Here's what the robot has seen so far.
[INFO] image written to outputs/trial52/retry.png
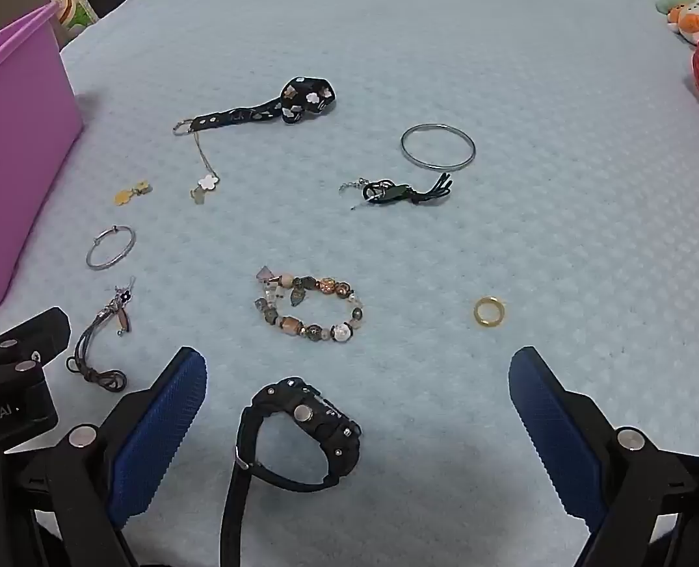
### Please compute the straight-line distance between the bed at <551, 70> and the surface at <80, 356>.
0.636 m.

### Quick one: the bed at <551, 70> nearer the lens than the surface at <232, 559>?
Nope.

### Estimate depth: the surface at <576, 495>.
0.070 m.

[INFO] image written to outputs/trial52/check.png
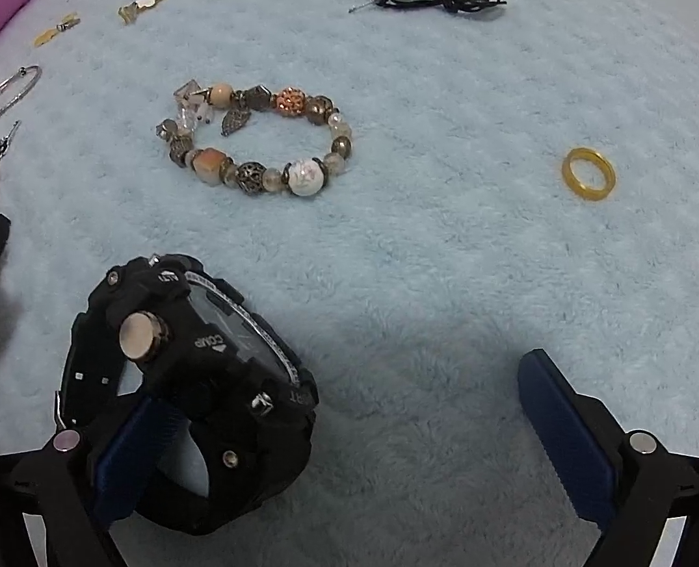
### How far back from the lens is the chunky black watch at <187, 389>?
0.065 m.

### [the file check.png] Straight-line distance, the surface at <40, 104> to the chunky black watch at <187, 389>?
0.204 m.

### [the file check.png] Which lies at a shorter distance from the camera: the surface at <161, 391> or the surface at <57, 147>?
The surface at <161, 391>.

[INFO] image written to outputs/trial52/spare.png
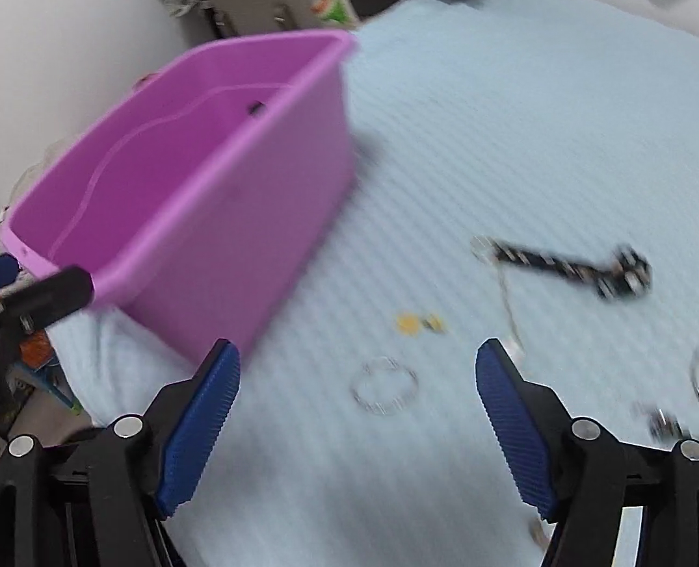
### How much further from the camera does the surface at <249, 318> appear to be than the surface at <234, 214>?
0.070 m.

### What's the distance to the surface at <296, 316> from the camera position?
0.388 m.

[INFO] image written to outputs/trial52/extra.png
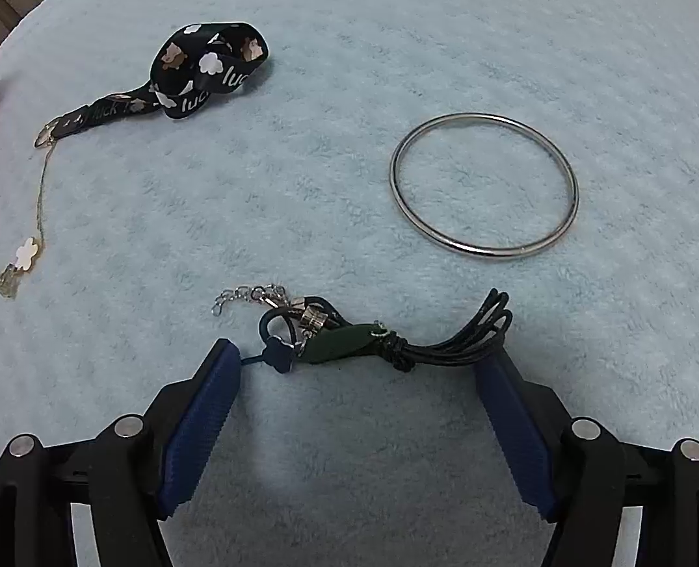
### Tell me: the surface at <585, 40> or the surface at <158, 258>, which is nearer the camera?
The surface at <158, 258>.

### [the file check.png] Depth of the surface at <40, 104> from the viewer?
0.155 m.

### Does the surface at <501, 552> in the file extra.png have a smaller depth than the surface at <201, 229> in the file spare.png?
Yep.

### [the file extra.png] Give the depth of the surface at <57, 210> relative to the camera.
0.168 m.

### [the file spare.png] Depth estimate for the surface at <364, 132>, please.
0.545 m.

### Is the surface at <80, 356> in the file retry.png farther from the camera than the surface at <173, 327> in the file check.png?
Yep.

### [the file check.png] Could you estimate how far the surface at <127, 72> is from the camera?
0.157 m.

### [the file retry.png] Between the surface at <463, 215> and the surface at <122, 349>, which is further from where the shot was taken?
The surface at <463, 215>.

